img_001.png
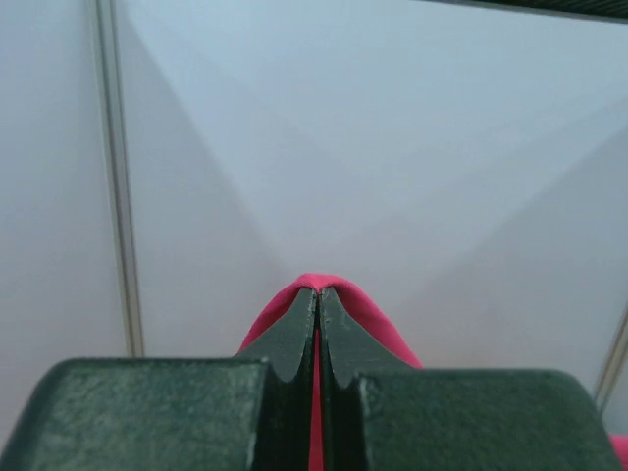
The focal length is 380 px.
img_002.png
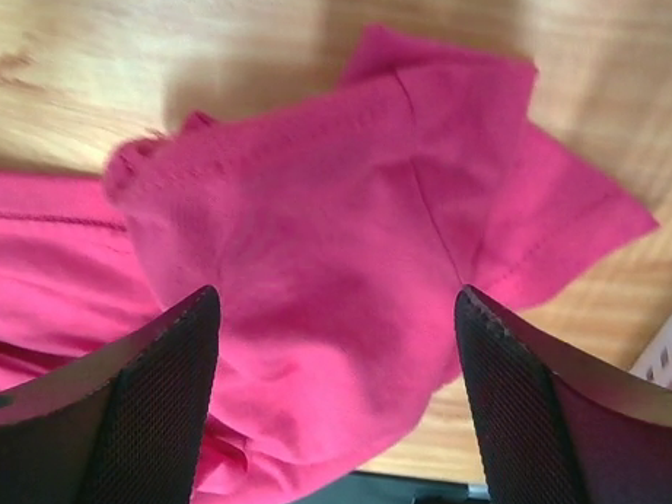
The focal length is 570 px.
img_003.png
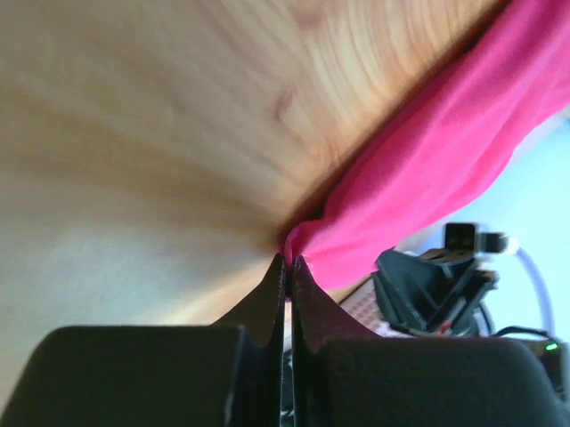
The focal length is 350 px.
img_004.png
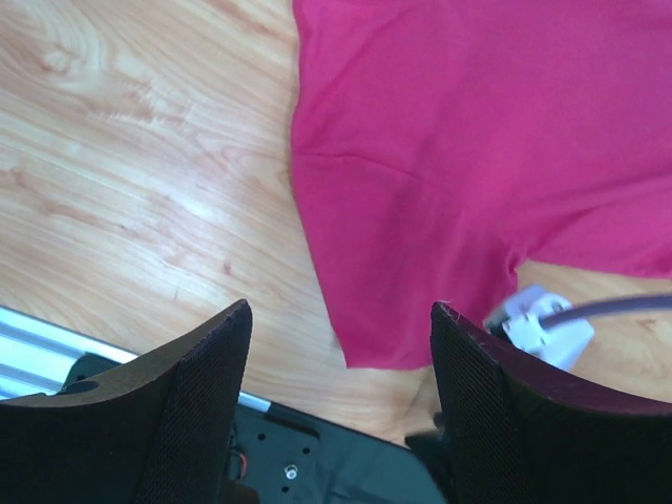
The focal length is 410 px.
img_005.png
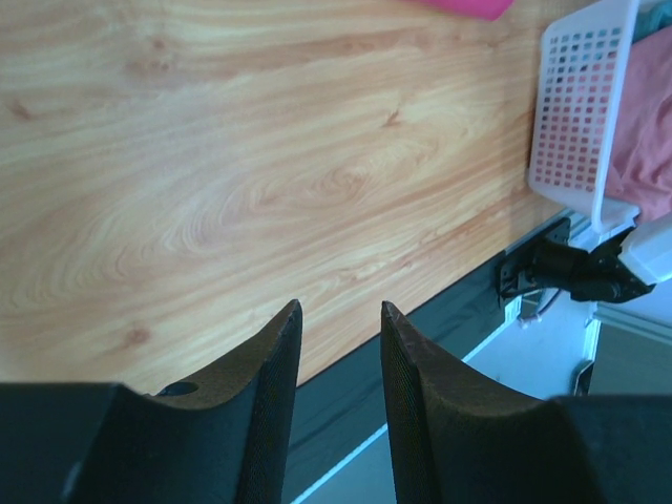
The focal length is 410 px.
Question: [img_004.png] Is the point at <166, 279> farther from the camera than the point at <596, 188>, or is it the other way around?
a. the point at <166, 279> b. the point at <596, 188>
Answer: b

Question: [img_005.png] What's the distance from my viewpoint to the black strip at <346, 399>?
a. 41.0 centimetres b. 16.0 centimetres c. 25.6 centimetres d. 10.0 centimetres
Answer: a

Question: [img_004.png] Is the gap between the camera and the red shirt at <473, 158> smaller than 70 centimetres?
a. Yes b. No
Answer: a

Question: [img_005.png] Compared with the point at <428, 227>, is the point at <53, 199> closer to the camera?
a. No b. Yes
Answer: b

